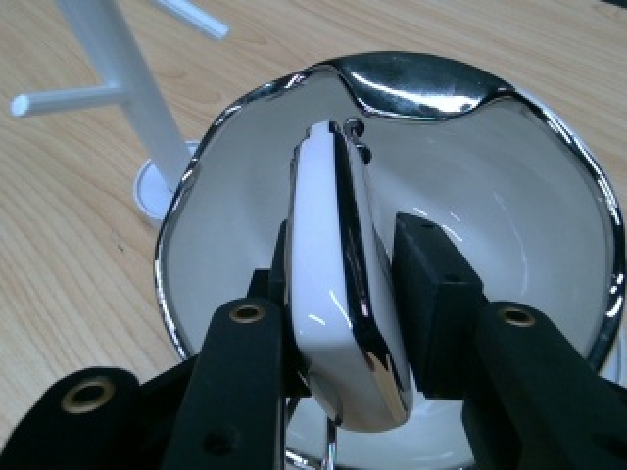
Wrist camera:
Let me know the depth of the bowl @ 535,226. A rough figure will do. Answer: 5 inches
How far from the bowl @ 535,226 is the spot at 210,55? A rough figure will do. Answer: 11 inches
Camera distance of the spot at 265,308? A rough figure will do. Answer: 3 inches
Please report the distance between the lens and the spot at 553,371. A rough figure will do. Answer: 2 inches
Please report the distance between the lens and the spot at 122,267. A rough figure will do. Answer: 9 inches
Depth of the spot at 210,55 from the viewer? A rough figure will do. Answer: 13 inches
